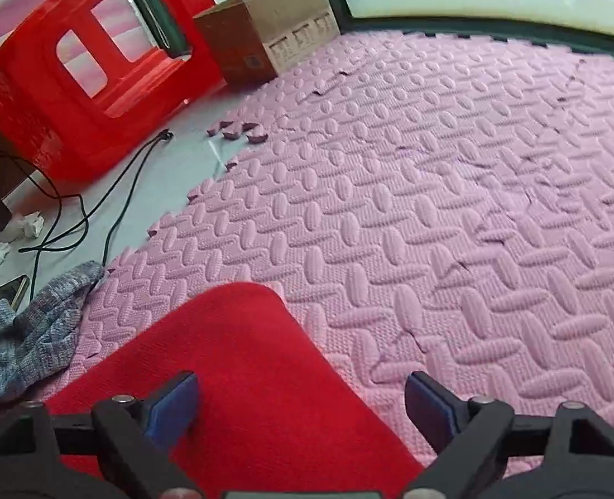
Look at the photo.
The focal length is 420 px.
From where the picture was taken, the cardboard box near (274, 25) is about 563 mm away.
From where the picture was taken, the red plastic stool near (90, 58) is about 819 mm away.
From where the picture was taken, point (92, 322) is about 322 mm away.
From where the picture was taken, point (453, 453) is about 65 mm away.
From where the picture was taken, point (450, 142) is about 330 mm away.
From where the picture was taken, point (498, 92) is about 361 mm away.
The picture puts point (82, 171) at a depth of 585 mm.
